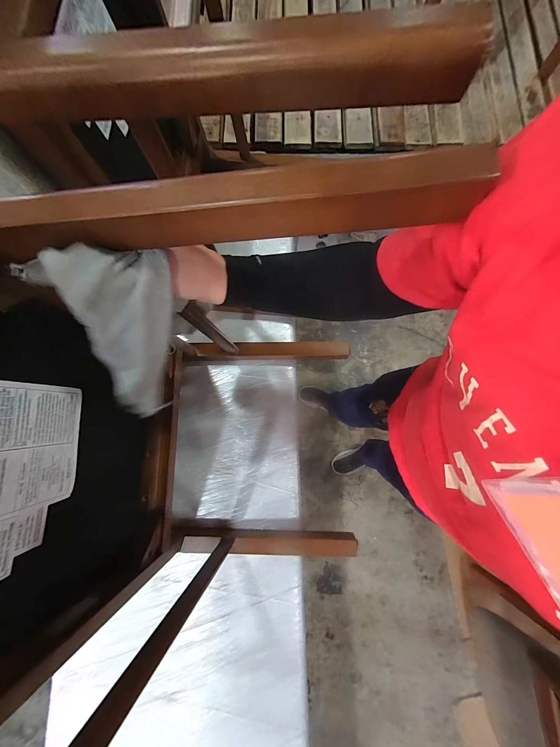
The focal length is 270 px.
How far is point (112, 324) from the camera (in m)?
0.28
